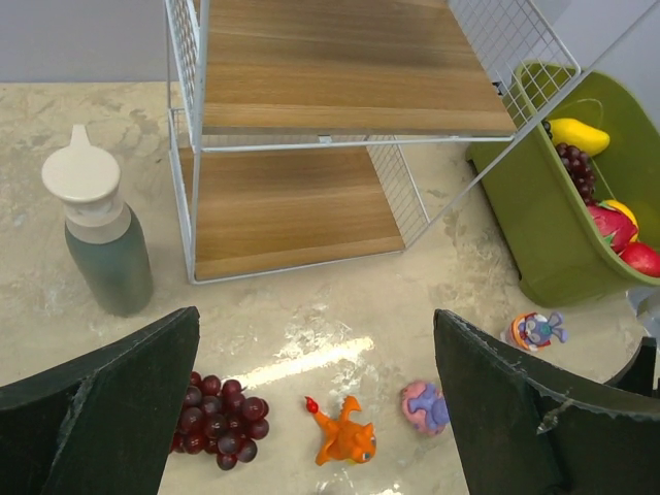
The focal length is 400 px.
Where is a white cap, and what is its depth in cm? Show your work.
Position in the image: (80, 174)
Edge pixels: (65, 146), (116, 237)
Apparent size = √((116 − 65)² + (237 − 146)²) = 104 px
Physical size ≈ 7.8 cm
Depth = focal length × physical size / apparent size = 400 × 7.8 / 104 = 30.0 cm
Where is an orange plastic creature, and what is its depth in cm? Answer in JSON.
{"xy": [349, 440], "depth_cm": 40.0}
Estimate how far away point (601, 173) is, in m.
0.74
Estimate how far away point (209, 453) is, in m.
0.36
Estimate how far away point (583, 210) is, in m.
0.50
